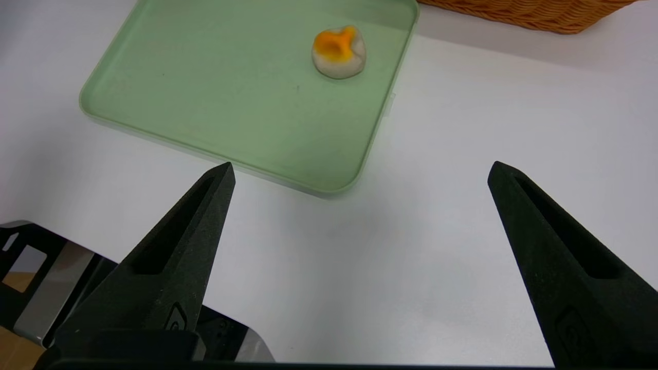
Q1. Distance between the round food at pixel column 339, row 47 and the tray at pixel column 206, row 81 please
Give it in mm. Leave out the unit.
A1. 176

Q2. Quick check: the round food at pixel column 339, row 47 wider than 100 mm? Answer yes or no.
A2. no

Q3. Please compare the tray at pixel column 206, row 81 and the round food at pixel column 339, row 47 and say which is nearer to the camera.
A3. round food

